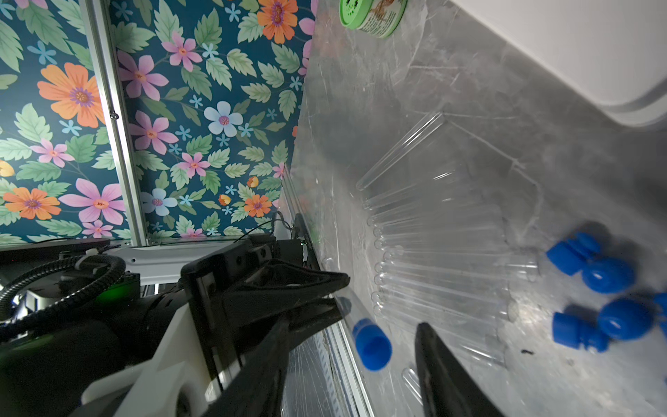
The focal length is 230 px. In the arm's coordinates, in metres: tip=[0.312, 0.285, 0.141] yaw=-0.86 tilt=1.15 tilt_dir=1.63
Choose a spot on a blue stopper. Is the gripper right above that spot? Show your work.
Blue stopper: at (622, 327)
Where the gripper would land: (514, 297)
Gap right in the image ≈ 0.051 m
Gap up in the image ≈ 0.001 m
Image right, in the arm's axes = (cos(yaw), sin(yaw)) = (cos(-0.86), sin(-0.86)) = (0.652, -0.758)
Image up, in the arm's axes = (-sin(yaw), cos(yaw)) = (0.758, 0.652)
Move = gap right × image right + gap up × image up = 0.051 × (0.652, -0.758) + 0.001 × (0.758, 0.652) = (0.034, -0.038) m
New position = tip + move = (0.312, 0.285) + (0.034, -0.038) = (0.346, 0.247) m
Distance to move = √(0.034² + (-0.038)²) = 0.051 m
Lined up (within 0.02 m)? 0.051 ≥ 0.02, so no
